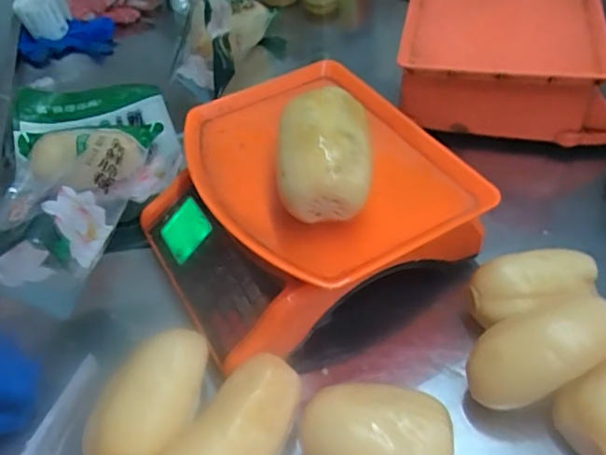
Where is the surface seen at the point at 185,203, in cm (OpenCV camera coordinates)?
(-12.6, -2.5, 60.6)

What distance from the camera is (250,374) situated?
1.476 ft

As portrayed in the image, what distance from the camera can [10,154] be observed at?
0.79 metres

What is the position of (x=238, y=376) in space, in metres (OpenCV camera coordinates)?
(-0.052, 0.119, 0.454)

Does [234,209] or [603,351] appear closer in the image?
[603,351]

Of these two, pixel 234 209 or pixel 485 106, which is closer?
pixel 234 209

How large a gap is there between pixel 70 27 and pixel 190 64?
0.35 meters

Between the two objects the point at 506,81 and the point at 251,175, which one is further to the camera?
the point at 506,81

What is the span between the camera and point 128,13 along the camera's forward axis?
1037 mm

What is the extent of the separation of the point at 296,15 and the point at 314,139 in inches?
25.86

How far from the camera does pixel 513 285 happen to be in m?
0.50

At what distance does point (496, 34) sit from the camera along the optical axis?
28.69 inches

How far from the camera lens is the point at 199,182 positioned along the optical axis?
1.826ft

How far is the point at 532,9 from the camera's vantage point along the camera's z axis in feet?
2.45

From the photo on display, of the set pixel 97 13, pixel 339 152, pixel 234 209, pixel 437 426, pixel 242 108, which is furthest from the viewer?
pixel 97 13

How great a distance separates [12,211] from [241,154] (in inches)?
9.78

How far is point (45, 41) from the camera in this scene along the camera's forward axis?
39.12 inches

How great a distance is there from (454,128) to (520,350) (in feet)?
1.19

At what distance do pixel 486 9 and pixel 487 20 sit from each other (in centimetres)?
2.5

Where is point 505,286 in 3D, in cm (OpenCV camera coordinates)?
(18.2, 5.3, 50.6)

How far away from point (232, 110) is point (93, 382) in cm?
31.4

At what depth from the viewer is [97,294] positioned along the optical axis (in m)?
0.64

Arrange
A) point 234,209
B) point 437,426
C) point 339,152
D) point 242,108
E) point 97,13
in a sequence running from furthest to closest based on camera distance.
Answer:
point 97,13 > point 242,108 > point 234,209 > point 339,152 > point 437,426
